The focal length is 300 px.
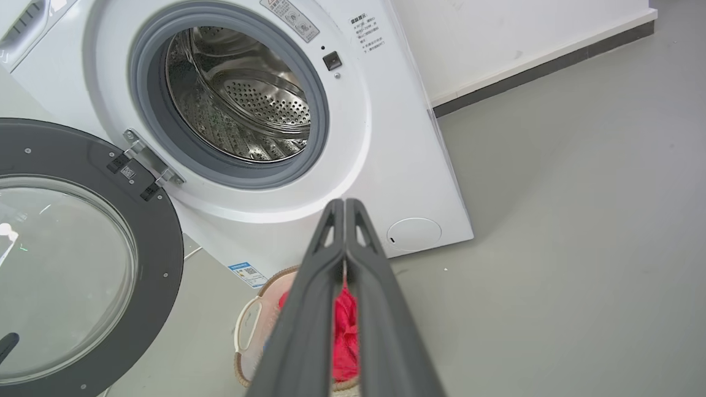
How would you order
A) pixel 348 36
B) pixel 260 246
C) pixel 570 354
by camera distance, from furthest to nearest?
1. pixel 260 246
2. pixel 570 354
3. pixel 348 36

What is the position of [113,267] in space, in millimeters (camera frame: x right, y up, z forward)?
(-415, -119, 498)

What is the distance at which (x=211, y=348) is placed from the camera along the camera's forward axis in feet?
2.681

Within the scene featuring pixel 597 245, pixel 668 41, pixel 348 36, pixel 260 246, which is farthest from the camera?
pixel 668 41

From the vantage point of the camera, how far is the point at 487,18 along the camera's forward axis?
2.887 feet

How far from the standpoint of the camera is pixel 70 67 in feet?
1.438

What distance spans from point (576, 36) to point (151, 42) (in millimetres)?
1110

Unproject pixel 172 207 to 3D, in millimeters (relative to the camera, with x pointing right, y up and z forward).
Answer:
(-365, -17, 588)

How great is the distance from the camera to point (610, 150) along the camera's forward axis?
68.7 cm

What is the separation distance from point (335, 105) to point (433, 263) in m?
0.422

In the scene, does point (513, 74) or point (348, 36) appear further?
point (513, 74)

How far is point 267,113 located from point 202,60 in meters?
0.220

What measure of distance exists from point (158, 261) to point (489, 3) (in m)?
1.065

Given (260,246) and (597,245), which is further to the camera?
(260,246)

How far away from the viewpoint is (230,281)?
0.986 meters

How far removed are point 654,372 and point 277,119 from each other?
3.108 feet

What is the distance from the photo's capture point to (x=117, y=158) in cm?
51.1

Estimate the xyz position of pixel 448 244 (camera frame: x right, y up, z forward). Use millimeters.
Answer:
(206, -100, 674)

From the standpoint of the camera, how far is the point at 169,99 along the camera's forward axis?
55.1 centimetres

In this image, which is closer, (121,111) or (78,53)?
(78,53)

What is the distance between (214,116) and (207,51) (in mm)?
173

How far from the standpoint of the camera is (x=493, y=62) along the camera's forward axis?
0.961 metres

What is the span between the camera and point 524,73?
3.207ft
